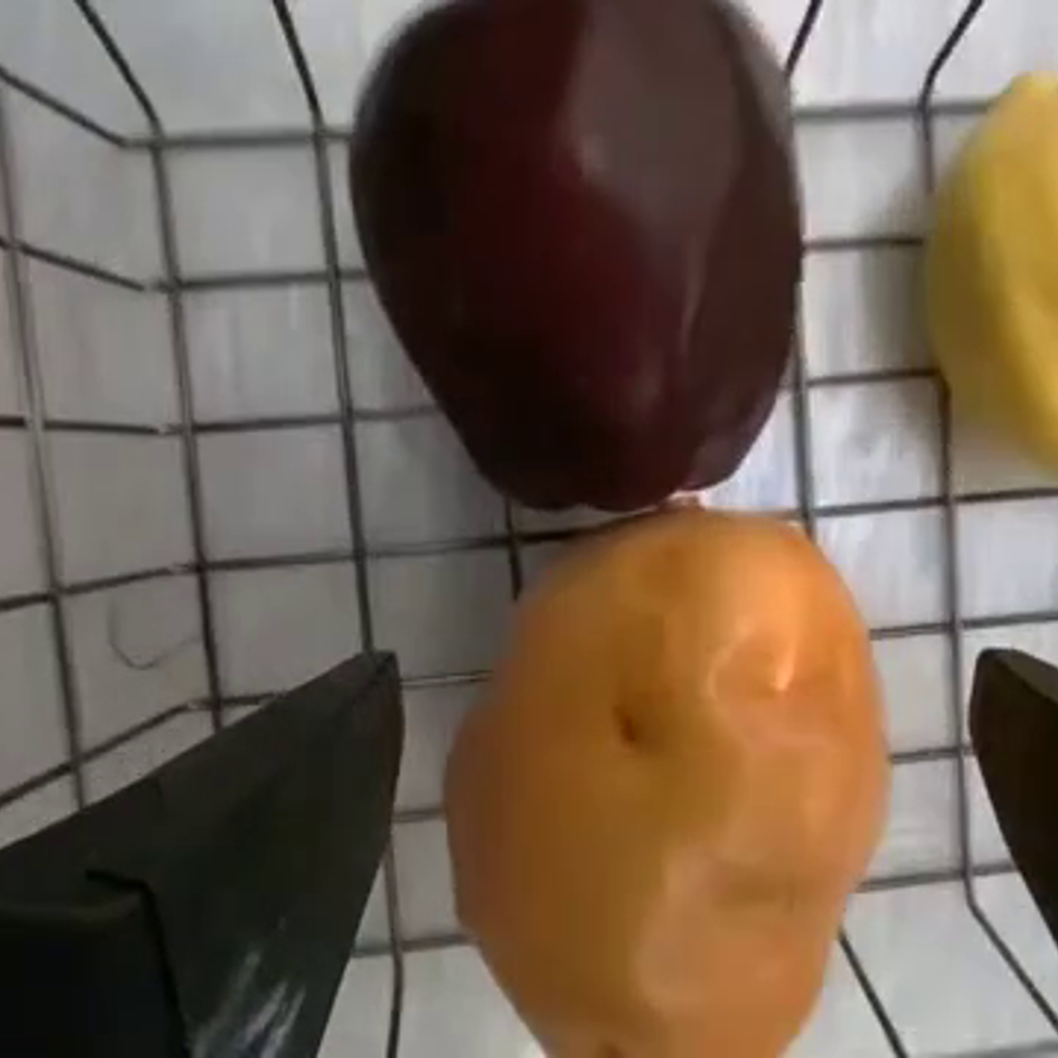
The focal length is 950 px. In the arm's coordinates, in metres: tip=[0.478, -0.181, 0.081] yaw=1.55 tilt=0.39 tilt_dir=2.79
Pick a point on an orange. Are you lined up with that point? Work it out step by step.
Orange: pixel (659, 771)
Where the gripper would land: (666, 677)
Error right in the picture ≈ -0.001 m
Error up in the picture ≈ -0.013 m
Picture right, in the arm's axes = (cos(yaw), sin(yaw)) = (cos(1.55), sin(1.55)) = (0.021, 1.000)
Picture up, in the arm's axes = (-sin(yaw), cos(yaw)) = (-1.000, 0.021)
Move = error right · picture right + error up · picture up = -0.001 · (0.021, 1.000) + (-0.013) · (-1.000, 0.021) = (0.013, -0.001) m
Goal = tip + move = (0.478, -0.181) + (0.013, -0.001) = (0.491, -0.182) m
Distance to move = √(0.013² + (-0.001)²) = 0.013 m
Lined up (within 0.02 m)? 0.013 < 0.02, so yes
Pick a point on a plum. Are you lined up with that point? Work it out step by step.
Plum: pixel (574, 242)
Where the gripper would land: (666, 677)
Error right in the picture ≈ -0.013 m
Error up in the picture ≈ 0.053 m
Picture right, in the arm's axes = (cos(yaw), sin(yaw)) = (cos(1.55), sin(1.55)) = (0.021, 1.000)
Picture up, in the arm's axes = (-sin(yaw), cos(yaw)) = (-1.000, 0.021)
Move = error right · picture right + error up · picture up = -0.013 · (0.021, 1.000) + 0.053 · (-1.000, 0.021) = (-0.053, -0.012) m
Goal = tip + move = (0.478, -0.181) + (-0.053, -0.012) = (0.425, -0.193) m
Distance to move = √((-0.053)² + (-0.012)²) = 0.054 m
Lined up (within 0.02 m)? 0.054 ≥ 0.02, so no
